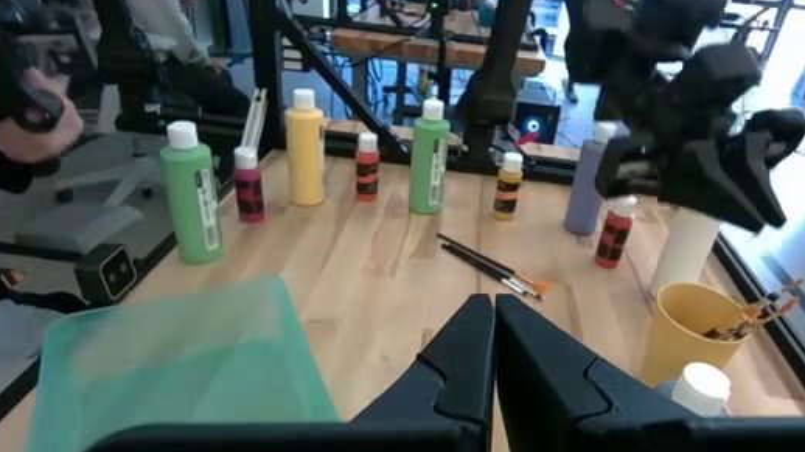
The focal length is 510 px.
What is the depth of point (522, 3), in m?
0.70
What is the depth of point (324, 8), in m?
2.12
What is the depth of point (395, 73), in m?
2.94
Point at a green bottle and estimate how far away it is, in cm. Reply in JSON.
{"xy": [187, 159], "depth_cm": 53.2}
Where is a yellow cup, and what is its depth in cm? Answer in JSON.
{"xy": [695, 308], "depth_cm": 47.7}
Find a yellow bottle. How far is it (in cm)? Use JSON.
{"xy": [305, 118], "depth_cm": 66.5}
